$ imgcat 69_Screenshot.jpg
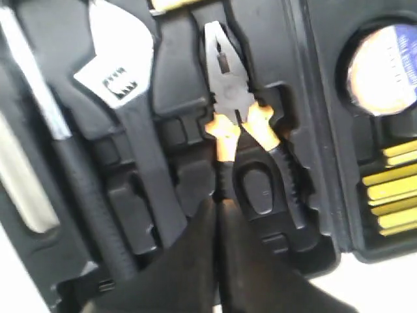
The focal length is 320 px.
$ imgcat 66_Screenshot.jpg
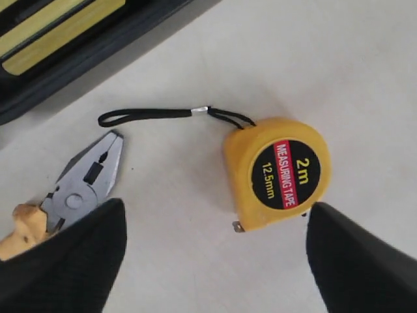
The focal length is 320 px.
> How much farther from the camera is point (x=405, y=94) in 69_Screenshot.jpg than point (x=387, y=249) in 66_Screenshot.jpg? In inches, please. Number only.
4.4
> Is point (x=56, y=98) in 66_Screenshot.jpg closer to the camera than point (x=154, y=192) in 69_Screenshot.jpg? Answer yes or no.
yes
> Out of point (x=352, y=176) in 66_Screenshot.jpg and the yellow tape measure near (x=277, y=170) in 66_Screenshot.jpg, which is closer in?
yellow tape measure near (x=277, y=170) in 66_Screenshot.jpg
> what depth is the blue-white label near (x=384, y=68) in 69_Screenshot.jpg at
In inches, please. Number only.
7.5
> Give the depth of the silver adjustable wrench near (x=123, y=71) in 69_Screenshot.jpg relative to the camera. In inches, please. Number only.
7.4
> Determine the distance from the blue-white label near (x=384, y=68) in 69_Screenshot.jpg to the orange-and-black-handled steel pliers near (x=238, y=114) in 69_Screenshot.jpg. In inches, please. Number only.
3.5
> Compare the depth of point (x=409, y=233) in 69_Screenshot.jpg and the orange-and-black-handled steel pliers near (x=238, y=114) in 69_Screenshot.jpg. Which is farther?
point (x=409, y=233) in 69_Screenshot.jpg
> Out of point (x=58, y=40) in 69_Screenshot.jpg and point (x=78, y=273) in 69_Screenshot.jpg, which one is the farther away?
point (x=78, y=273) in 69_Screenshot.jpg
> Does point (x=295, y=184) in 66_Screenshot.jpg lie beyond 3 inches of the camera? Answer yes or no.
yes
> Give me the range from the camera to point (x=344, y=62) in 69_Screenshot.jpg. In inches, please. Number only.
7.6
